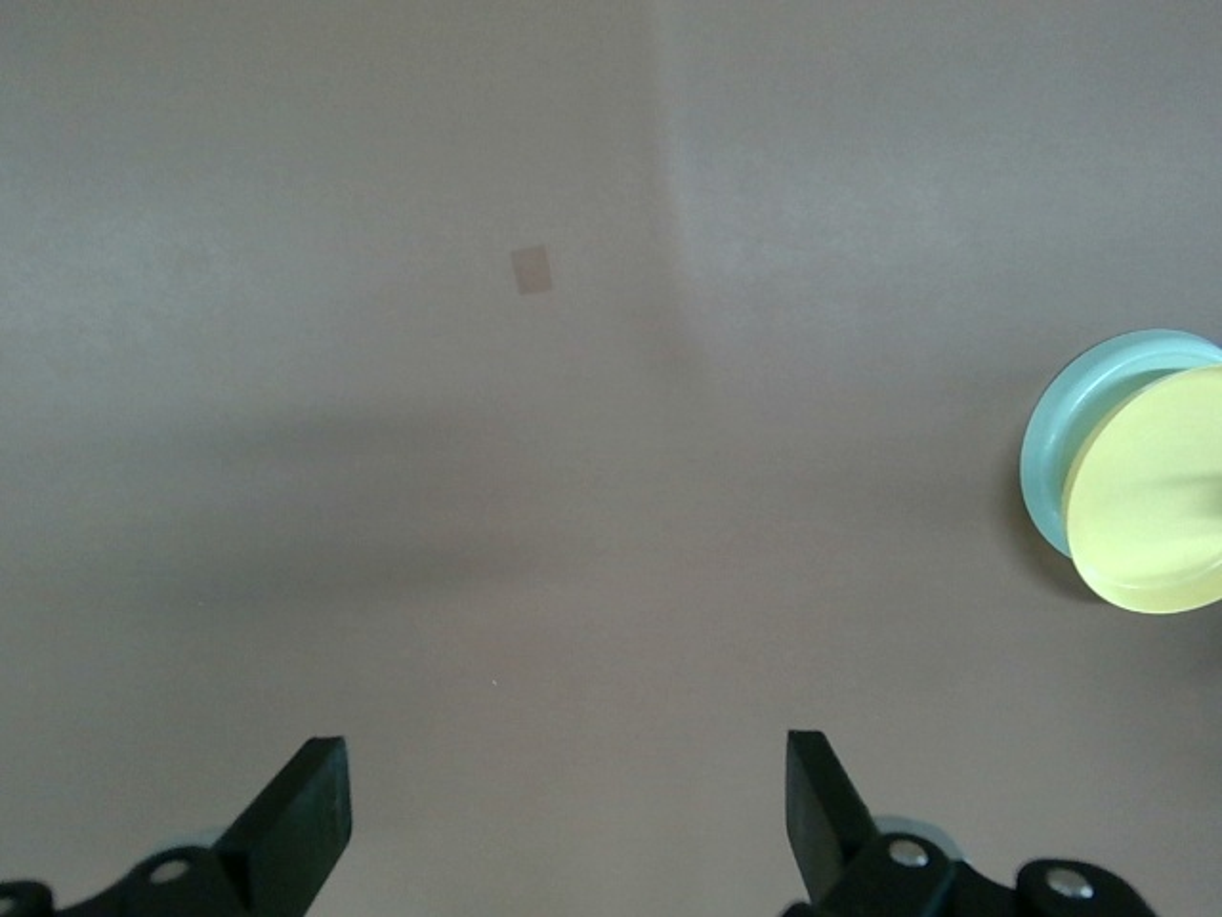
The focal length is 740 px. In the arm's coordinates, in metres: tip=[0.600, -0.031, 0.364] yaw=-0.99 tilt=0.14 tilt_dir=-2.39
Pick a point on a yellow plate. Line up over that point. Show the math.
Yellow plate: pixel (1142, 486)
Where the gripper would land: (590, 439)
Gap right in the picture: about 0.342 m
Gap up in the picture: about -0.020 m
Picture right, in the arm's axes = (cos(yaw), sin(yaw)) = (cos(-0.99), sin(-0.99)) = (0.549, -0.836)
Picture up, in the arm's axes = (-sin(yaw), cos(yaw)) = (0.836, 0.549)
Move = gap right * picture right + gap up * picture up = 0.342 * (0.549, -0.836) + (-0.020) * (0.836, 0.549) = (0.171, -0.297) m
Goal = tip + move = (0.600, -0.031) + (0.171, -0.297) = (0.771, -0.328) m
Distance to move = sqrt(0.171^2 + (-0.297)^2) = 0.343 m
Lined up to begin with (within 0.02 m)? 0.343 >= 0.02, so no
